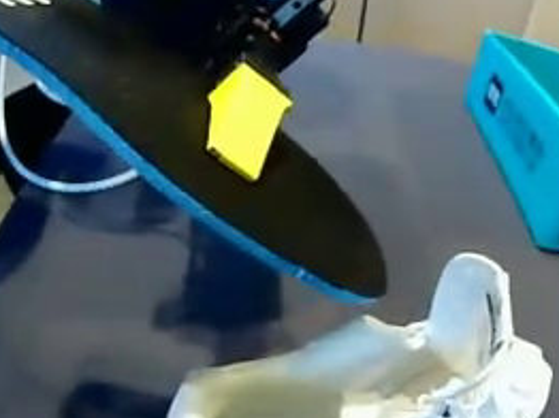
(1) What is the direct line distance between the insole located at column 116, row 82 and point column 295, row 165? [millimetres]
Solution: 85
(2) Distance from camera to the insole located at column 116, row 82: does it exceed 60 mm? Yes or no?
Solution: yes
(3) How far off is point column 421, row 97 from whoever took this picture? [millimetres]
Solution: 730
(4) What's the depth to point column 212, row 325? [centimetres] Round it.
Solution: 38
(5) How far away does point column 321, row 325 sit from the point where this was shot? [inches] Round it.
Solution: 15
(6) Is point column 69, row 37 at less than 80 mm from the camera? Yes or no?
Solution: no
